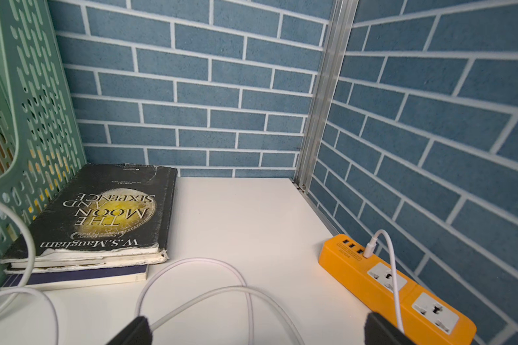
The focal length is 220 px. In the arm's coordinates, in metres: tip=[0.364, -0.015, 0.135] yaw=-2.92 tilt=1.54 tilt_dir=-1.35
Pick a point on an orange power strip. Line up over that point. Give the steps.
Orange power strip: at (437, 328)
Going straight down, the gripper lands: below the picture
Gap right in the picture ~ 0.188 m
Gap up in the picture ~ 0.071 m
Picture right, in the arm's axes = (cos(yaw), sin(yaw)) = (cos(-2.92), sin(-2.92)) = (-0.976, -0.220)
Picture up, in the arm's axes = (-sin(yaw), cos(yaw)) = (0.220, -0.976)
Move = gap right * picture right + gap up * picture up = 0.188 * (-0.976, -0.220) + 0.071 * (0.220, -0.976) = (-0.168, -0.111) m
New position = tip + move = (0.364, -0.015) + (-0.168, -0.111) = (0.196, -0.126) m
Distance to move = sqrt((-0.168)**2 + (-0.111)**2) = 0.201 m
Lined up before the move (within 0.02 m)? 0.201 >= 0.02, so no
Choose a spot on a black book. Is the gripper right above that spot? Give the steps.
Black book: at (103, 225)
Going straight down, the gripper lands: below the picture
Gap right in the picture ~ -0.178 m
Gap up in the picture ~ 0.163 m
Picture right, in the arm's axes = (cos(yaw), sin(yaw)) = (cos(-2.92), sin(-2.92)) = (-0.976, -0.220)
Picture up, in the arm's axes = (-sin(yaw), cos(yaw)) = (0.220, -0.976)
Move = gap right * picture right + gap up * picture up = -0.178 * (-0.976, -0.220) + 0.163 * (0.220, -0.976) = (0.210, -0.120) m
New position = tip + move = (0.364, -0.015) + (0.210, -0.120) = (0.574, -0.135) m
Distance to move = sqrt(0.210**2 + (-0.120)**2) = 0.242 m
Lined up (within 0.02 m)? 0.242 >= 0.02, so no
